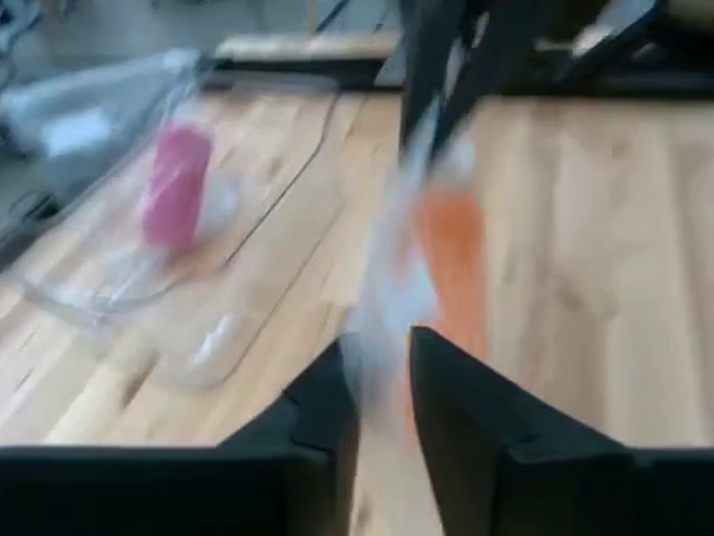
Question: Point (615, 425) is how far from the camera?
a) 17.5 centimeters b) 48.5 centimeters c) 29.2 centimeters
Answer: c

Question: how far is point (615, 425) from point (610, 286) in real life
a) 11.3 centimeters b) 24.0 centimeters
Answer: a

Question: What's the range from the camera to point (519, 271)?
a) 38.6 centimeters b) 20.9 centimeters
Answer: a

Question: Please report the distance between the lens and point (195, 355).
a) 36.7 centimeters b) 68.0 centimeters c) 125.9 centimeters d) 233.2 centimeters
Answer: a

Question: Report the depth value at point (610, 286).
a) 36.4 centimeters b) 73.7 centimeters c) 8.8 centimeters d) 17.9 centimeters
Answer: a

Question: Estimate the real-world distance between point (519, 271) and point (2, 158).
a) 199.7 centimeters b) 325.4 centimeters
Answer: b

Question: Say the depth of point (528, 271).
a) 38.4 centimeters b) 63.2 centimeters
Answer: a

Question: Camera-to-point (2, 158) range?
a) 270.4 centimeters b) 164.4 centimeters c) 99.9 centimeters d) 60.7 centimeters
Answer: a

